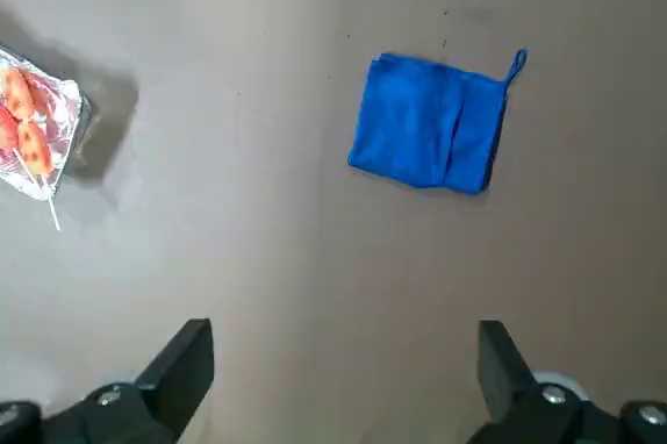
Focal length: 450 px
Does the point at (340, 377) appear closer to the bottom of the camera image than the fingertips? Yes.
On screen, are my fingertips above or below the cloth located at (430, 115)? Below.
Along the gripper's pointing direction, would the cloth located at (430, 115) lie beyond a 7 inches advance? Yes.
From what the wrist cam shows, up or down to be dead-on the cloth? Up.
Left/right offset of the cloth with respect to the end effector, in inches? 3 inches to the right.
